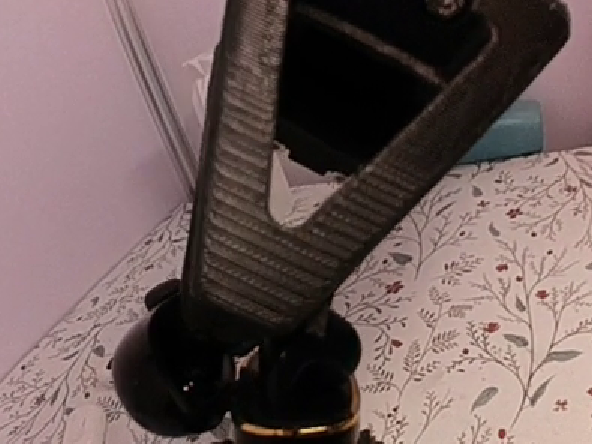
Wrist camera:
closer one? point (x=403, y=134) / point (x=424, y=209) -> point (x=403, y=134)
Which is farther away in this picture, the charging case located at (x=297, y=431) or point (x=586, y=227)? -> point (x=586, y=227)
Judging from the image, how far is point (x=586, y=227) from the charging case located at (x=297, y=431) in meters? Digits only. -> 0.472
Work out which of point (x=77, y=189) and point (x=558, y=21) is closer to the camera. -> point (x=558, y=21)
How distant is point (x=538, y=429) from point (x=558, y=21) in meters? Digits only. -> 0.291
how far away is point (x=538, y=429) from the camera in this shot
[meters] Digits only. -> 0.288
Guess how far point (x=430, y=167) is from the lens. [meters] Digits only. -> 0.076
